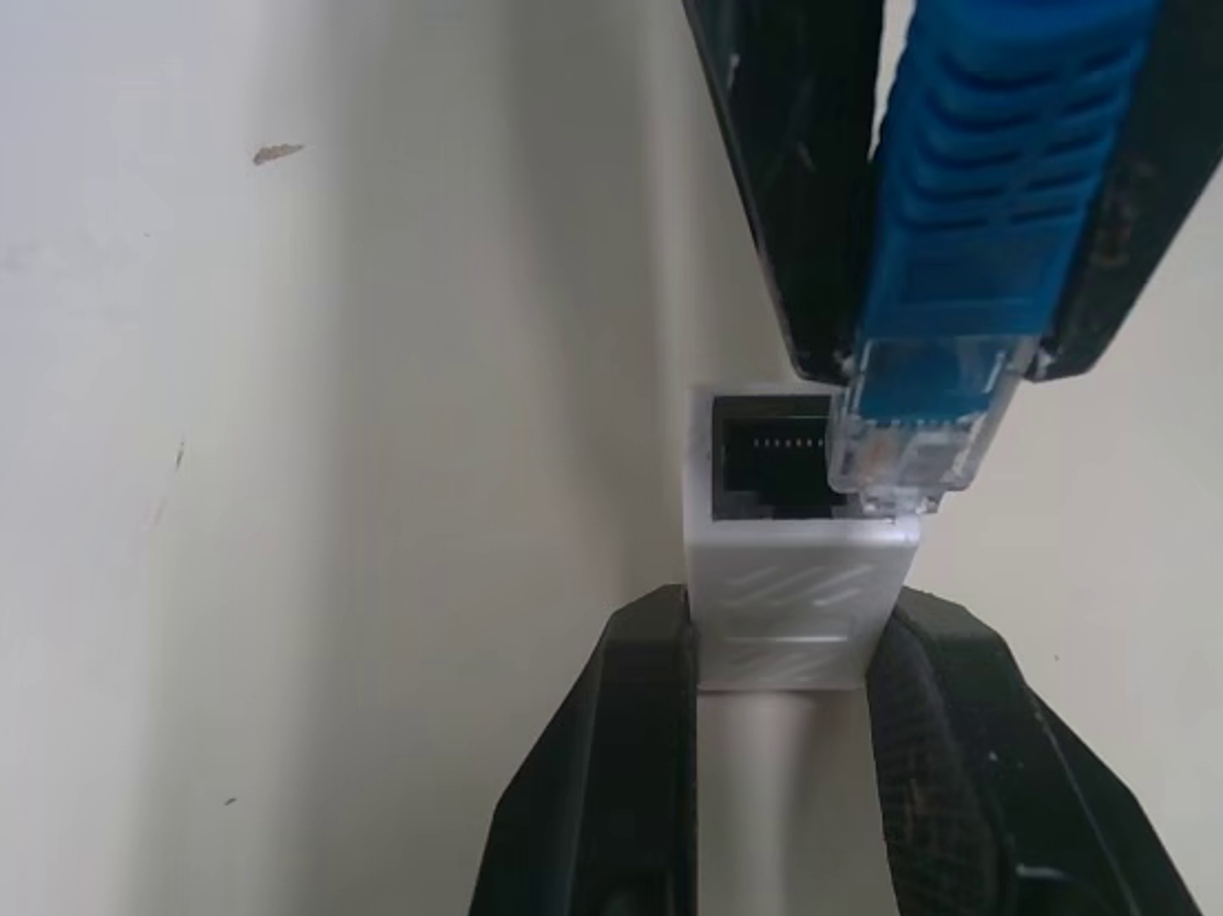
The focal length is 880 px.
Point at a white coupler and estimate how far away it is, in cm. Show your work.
Position in the image: (792, 583)
Opposite edges: (686, 540), (918, 540)
Size in pixels = 918 - 686 = 232 px
True size ~ 2.0 cm
Distance from the camera = focal length * true size / size in pixels = 880 * 2.0 / 232 = 7.6 cm
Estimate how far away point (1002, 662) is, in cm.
7.5
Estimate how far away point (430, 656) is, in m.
0.103
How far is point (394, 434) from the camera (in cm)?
11.2
